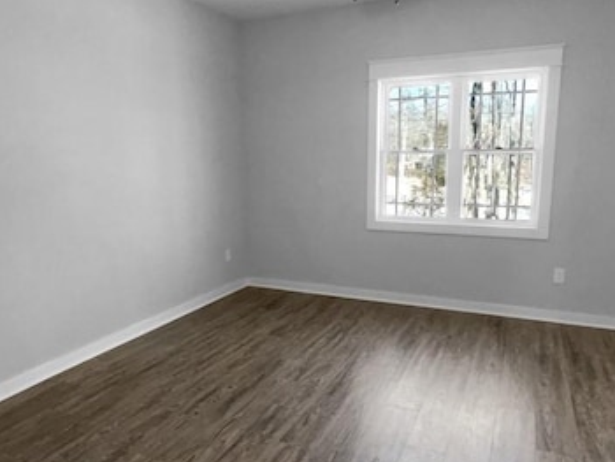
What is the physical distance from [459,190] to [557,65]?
3.86 feet

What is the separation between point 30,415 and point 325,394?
5.61 feet

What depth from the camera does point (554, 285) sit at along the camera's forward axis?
462 centimetres

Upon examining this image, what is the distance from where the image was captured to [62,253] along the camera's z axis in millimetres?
3386

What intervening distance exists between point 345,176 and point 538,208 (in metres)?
1.71

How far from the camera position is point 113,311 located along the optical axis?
3.85 metres

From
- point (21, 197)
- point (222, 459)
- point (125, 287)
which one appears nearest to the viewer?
point (222, 459)

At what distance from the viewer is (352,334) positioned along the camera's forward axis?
417 centimetres

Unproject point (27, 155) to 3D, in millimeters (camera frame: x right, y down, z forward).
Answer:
(-1735, -459, 3128)

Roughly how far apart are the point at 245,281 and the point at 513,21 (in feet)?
11.2

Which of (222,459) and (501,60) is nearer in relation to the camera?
(222,459)

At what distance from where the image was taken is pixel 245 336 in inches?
161

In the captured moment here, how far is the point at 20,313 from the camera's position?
305 cm

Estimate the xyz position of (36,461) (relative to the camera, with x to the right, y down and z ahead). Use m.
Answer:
(-1.30, 1.10, 2.27)

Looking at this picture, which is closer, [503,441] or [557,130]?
[503,441]

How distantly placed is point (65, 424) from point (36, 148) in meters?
1.71

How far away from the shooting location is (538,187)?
4.63m

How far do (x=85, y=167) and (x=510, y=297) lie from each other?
3.66 meters

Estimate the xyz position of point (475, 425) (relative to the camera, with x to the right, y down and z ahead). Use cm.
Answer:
(87, 103, 275)

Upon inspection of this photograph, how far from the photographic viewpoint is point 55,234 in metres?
3.33

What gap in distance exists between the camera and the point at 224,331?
13.8 ft

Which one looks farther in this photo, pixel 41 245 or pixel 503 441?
pixel 41 245

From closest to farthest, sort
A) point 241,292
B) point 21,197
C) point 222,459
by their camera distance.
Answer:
point 222,459, point 21,197, point 241,292
